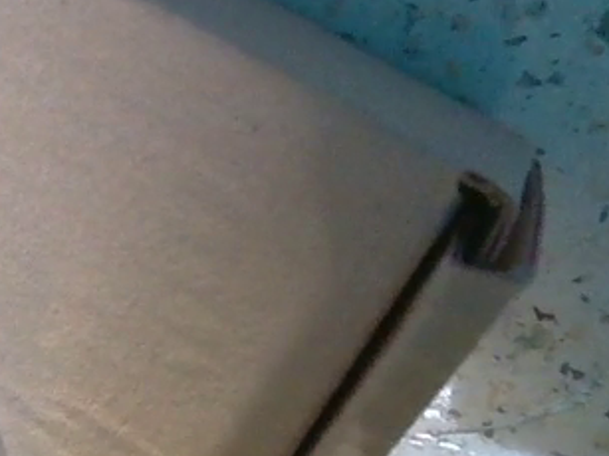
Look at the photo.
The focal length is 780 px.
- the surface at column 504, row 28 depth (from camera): 3.7 inches.
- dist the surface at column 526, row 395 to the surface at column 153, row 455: 2.1 inches.
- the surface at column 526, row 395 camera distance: 4.2 inches.
